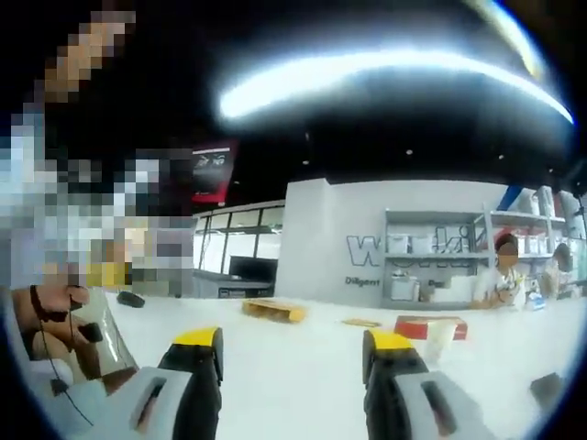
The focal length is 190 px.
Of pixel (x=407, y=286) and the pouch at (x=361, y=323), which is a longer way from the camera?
pixel (x=407, y=286)
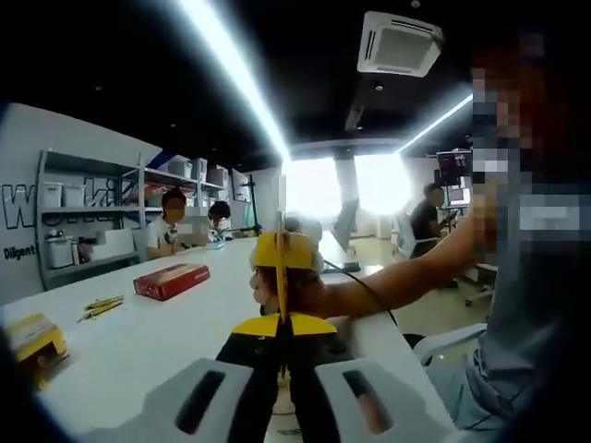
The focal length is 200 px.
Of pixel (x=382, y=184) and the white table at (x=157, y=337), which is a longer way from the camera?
pixel (x=382, y=184)
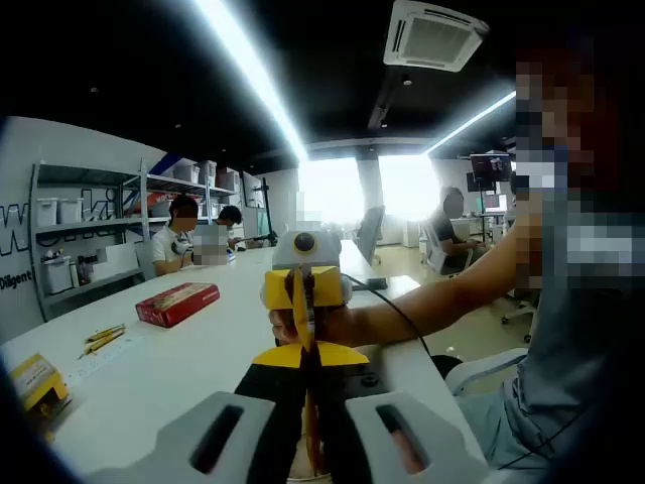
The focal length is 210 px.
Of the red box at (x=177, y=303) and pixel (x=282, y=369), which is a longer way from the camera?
the red box at (x=177, y=303)
